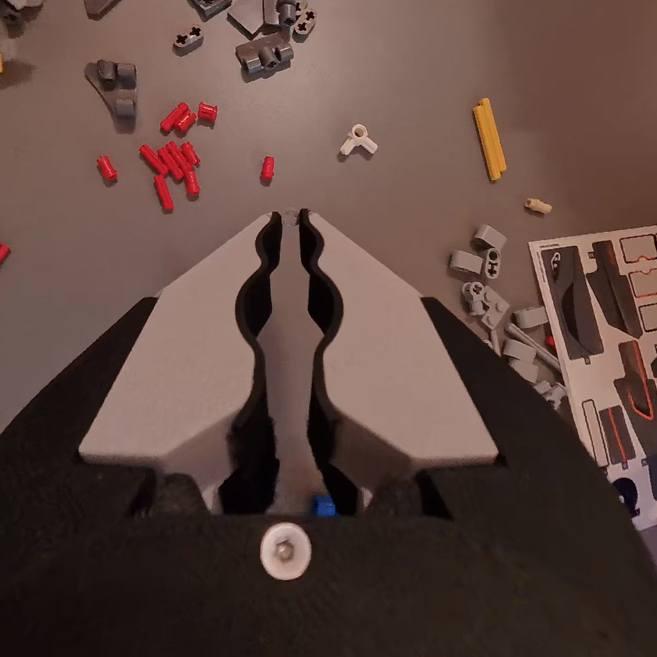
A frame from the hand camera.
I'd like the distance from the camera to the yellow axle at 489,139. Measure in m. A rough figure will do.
0.21m.
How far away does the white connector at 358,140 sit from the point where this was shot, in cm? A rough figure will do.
19cm.
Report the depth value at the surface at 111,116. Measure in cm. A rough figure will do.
17cm.
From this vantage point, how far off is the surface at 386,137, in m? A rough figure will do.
0.20m.
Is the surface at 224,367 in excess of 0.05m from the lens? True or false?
True.
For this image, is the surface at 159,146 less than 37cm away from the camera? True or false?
True.
